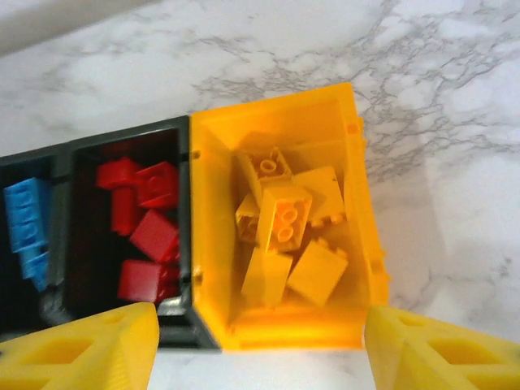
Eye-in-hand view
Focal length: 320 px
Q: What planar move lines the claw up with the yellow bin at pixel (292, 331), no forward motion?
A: 21 millimetres to the right and 106 millimetres down
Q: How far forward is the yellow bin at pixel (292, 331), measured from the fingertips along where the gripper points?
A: 94 millimetres
